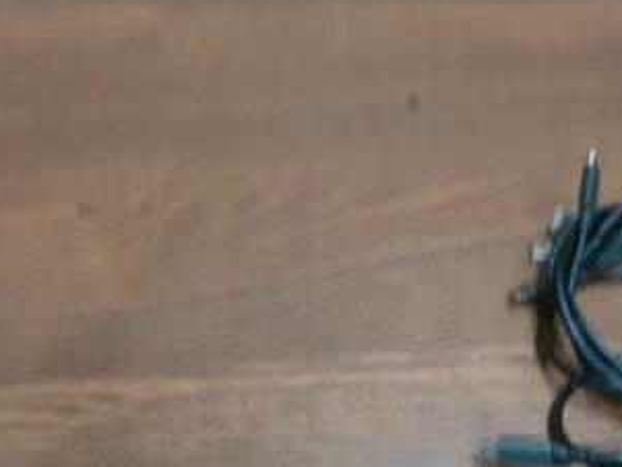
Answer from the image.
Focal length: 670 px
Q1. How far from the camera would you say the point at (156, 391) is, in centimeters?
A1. Maybe 29.8 centimeters.

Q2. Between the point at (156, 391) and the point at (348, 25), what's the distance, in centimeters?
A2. Looks like 36.1 centimeters.

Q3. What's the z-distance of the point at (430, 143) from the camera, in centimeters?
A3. The camera is 43.5 centimeters from the point at (430, 143).

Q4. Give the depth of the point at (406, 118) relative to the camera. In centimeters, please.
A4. Roughly 45.5 centimeters from the viewpoint.

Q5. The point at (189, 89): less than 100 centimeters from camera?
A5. yes

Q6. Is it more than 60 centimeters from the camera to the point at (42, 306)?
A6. no

